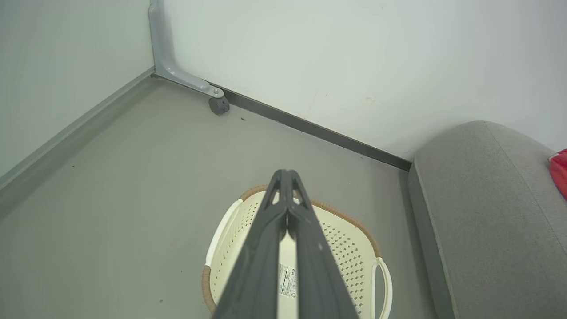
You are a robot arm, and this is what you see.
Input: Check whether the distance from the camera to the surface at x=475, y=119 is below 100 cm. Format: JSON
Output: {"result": true}
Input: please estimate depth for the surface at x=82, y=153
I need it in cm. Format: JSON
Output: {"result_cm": 49.9}
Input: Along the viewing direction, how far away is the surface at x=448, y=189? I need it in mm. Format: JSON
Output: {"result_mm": 568}
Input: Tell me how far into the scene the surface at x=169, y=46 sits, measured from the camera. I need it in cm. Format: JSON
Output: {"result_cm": 66.7}
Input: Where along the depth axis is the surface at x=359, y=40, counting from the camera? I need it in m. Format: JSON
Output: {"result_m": 0.570}
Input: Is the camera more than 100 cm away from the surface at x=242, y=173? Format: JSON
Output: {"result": false}
